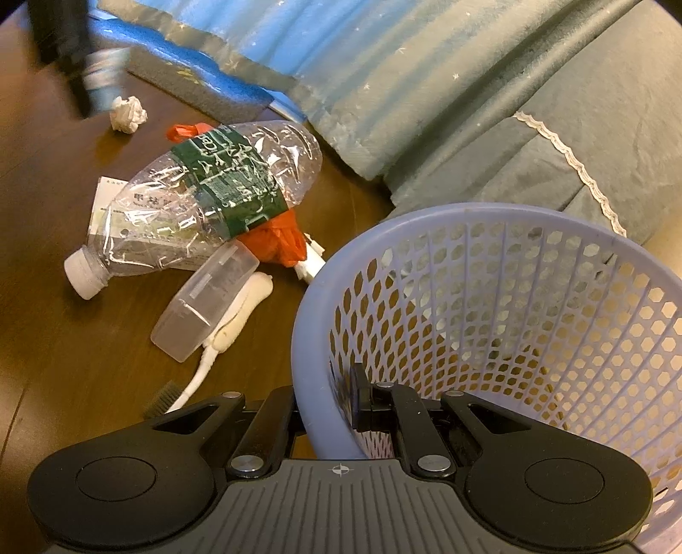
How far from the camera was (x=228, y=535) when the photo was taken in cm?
4.8

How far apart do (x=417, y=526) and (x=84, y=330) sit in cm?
23.8

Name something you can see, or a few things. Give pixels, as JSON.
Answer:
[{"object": "lilac basket", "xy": [477, 217]}]

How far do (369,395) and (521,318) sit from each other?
0.19 m

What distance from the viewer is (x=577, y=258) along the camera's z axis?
0.653 ft

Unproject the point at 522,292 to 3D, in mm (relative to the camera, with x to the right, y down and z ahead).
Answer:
(154, -31, 223)

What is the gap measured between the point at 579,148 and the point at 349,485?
633 millimetres

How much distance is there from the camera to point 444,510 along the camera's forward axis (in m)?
0.05

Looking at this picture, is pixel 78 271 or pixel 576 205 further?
pixel 576 205

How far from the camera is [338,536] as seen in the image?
0.05 metres

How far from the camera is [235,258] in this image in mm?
276

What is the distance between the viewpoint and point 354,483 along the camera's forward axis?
62 mm

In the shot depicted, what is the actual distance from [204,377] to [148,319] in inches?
2.52

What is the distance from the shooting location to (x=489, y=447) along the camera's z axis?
0.225 ft

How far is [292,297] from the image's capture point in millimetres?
370

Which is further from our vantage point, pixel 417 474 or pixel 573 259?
pixel 573 259

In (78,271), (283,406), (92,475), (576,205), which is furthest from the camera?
(576,205)

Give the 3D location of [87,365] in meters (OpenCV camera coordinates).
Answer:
(-0.151, 0.020, 0.190)
